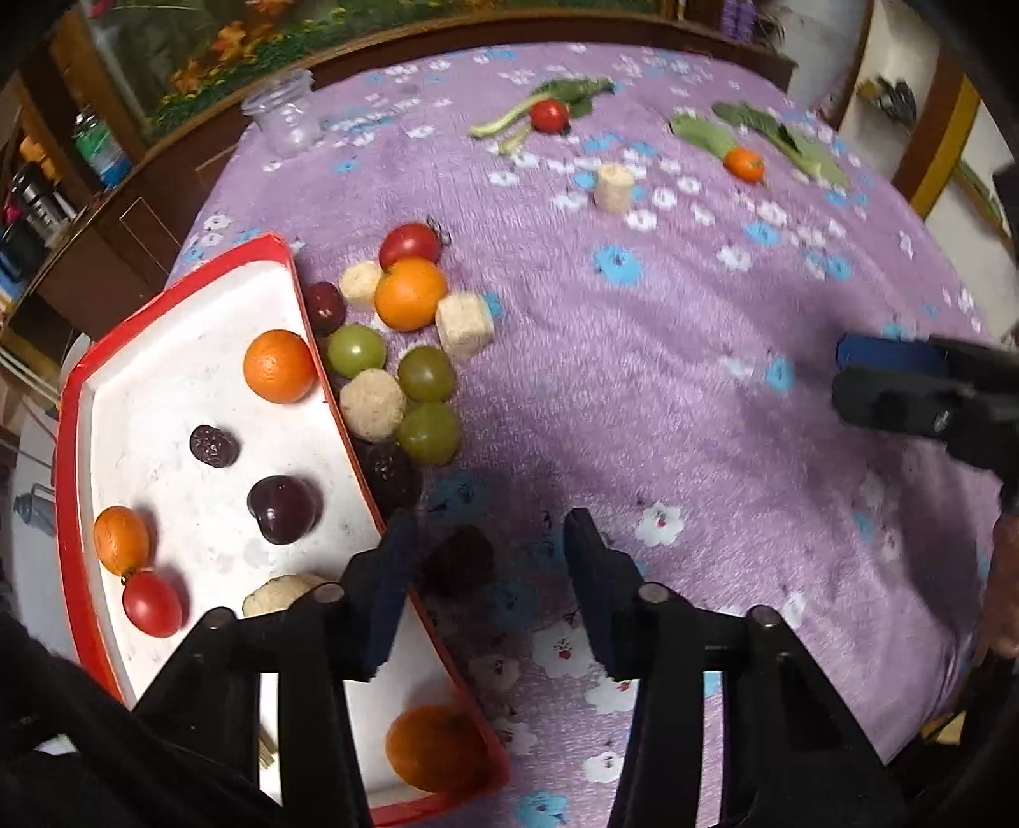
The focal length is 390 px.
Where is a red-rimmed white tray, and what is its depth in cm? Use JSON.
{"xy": [179, 395], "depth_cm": 17.8}
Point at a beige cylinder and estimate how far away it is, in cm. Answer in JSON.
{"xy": [613, 186], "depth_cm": 19.4}
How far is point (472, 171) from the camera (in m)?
0.243
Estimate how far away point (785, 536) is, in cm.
13.1
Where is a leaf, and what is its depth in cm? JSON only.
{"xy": [703, 135], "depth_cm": 24.6}
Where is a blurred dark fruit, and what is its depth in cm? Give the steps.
Position in the image: (459, 561)
Edge pixels: (437, 546), (479, 590)
Size in pixels = √((479 - 437)² + (590 - 546)²) = 61 px
True size ≈ 2.4 cm
Distance = focal length × true size / size in pixels = 390 × 2.4 / 61 = 15.3 cm
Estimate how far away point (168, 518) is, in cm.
14.9
